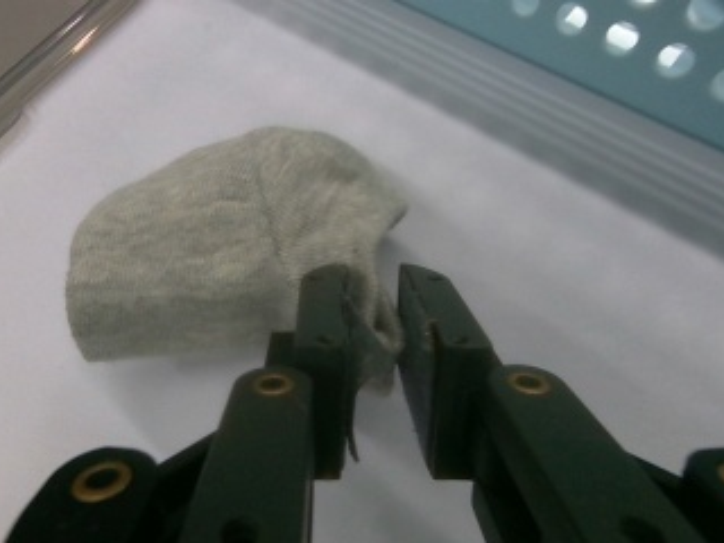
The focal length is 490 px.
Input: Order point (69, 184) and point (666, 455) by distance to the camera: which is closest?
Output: point (666, 455)
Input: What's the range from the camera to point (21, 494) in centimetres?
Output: 11.9 centimetres
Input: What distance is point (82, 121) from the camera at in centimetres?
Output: 17.0 centimetres
